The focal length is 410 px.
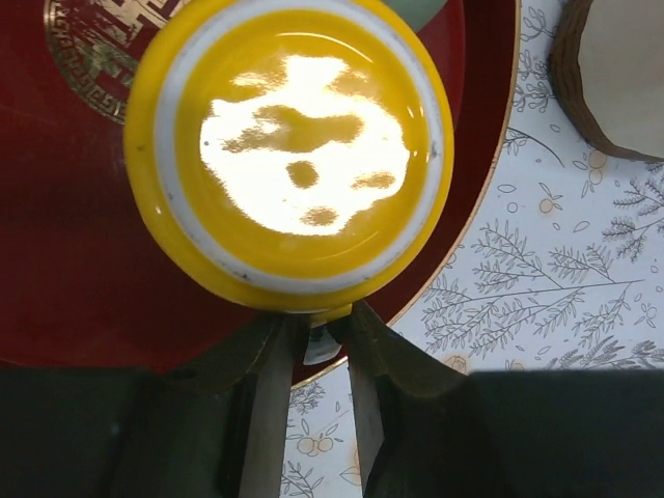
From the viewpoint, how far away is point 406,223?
0.11 m

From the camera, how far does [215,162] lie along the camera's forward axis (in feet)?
0.33

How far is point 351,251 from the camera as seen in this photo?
10.9 centimetres

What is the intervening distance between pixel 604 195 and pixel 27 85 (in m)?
0.29

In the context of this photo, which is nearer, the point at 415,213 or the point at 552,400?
the point at 552,400

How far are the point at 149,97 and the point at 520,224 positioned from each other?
19.6 centimetres

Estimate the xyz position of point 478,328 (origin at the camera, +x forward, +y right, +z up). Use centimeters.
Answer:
(22.6, 8.6, -4.2)

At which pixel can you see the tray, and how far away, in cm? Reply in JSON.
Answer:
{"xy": [73, 291], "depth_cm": 16.3}

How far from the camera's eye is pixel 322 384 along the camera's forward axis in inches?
8.10

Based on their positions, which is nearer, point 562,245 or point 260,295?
point 260,295

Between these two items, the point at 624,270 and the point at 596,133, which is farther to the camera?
the point at 624,270

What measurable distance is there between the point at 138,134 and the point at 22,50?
3.67 inches

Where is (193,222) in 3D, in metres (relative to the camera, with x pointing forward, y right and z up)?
(0.101, -0.032, 0.007)

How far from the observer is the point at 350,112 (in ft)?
0.34

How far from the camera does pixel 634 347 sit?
262 mm

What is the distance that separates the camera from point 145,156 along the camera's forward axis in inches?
3.83

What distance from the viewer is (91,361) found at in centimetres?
16.8

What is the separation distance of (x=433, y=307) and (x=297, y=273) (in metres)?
0.13
